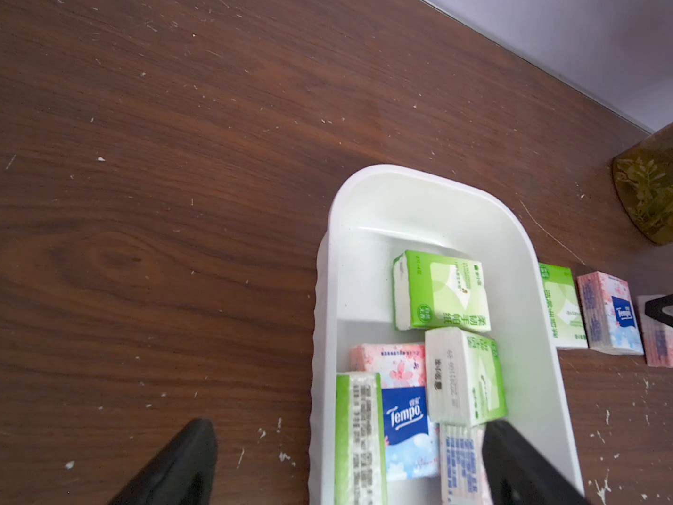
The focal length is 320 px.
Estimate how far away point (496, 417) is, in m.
0.213
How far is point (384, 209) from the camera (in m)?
0.241
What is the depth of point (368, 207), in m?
0.234
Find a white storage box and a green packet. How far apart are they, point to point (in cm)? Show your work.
White storage box: pixel (398, 209), depth ≈ 24.3 cm
Green packet: pixel (439, 284), depth ≈ 23.2 cm
Difference across the image ≈ 5.9 cm
Depth difference = 24.3 − 23.2 = 1.1 cm
Distance = √(difference across the image² + depth difference²) = √(5.9² + 1.1²) = 6.0 cm
